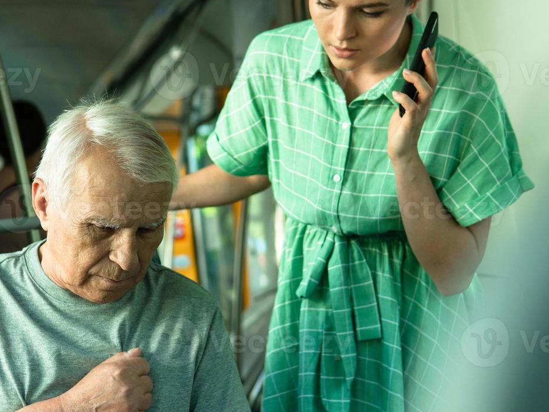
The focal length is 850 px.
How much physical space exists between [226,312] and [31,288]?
586 cm

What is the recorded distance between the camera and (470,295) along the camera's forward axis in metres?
1.97

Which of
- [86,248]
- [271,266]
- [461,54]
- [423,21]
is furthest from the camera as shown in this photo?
[271,266]

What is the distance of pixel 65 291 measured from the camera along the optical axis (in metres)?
1.66

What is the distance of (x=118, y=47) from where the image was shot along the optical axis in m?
7.62

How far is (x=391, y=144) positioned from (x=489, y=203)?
28cm

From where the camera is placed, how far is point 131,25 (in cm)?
707

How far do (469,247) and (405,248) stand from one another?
5.6 inches

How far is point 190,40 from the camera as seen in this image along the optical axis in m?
6.63

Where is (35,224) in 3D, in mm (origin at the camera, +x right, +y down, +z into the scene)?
(-582, 44, 2038)

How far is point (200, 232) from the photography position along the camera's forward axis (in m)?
7.35

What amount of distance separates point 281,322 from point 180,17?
4.88m

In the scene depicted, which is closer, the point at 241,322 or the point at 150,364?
the point at 150,364

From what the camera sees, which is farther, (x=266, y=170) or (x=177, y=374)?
(x=266, y=170)

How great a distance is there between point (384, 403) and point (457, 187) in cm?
50

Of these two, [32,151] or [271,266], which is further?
[271,266]

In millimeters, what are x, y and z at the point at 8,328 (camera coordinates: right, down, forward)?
(-510, 235, 1595)

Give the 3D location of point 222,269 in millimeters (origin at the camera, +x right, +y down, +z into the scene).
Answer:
(-449, 547, 7268)

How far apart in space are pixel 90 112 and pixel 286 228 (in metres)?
0.61

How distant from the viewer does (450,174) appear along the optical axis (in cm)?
186

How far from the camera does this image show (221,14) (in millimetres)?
6032

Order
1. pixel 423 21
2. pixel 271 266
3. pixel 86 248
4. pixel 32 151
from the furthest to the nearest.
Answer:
pixel 271 266 → pixel 32 151 → pixel 423 21 → pixel 86 248

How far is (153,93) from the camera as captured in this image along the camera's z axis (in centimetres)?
783
